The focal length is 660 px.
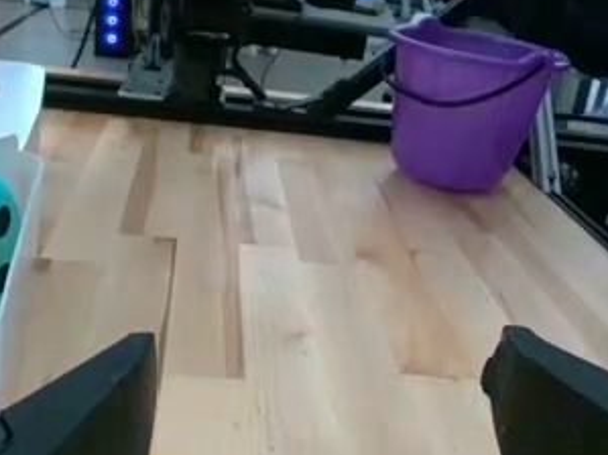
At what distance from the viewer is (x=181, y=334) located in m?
0.370

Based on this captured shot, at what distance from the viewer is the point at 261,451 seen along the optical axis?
298 mm

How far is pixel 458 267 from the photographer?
503mm

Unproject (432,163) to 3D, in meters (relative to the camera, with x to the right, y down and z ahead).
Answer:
(0.120, -0.060, 0.633)

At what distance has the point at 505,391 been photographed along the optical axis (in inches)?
3.95

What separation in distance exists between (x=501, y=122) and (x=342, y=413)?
0.364 meters

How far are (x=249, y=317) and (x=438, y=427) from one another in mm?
126

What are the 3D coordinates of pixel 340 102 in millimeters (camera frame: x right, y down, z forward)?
(40, -140, 748)

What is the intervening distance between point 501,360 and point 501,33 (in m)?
0.695

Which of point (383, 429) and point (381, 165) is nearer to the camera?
point (383, 429)

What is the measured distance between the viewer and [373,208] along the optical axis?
1.911ft

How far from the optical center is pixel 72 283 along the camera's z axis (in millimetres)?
398

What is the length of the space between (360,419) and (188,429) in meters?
0.086

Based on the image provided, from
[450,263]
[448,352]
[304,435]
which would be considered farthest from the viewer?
[450,263]

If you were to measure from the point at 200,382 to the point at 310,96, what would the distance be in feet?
1.657

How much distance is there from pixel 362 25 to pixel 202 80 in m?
0.518

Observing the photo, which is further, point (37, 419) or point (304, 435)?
point (304, 435)

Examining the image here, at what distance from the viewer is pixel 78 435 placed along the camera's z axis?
7.0 centimetres

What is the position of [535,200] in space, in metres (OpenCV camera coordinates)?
(0.227, -0.027, 0.664)

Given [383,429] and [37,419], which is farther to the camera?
[383,429]

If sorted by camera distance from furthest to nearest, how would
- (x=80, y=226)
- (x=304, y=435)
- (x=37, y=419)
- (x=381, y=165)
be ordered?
(x=381, y=165) > (x=80, y=226) > (x=304, y=435) > (x=37, y=419)

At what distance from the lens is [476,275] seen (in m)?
0.494

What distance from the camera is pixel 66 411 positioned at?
74 millimetres
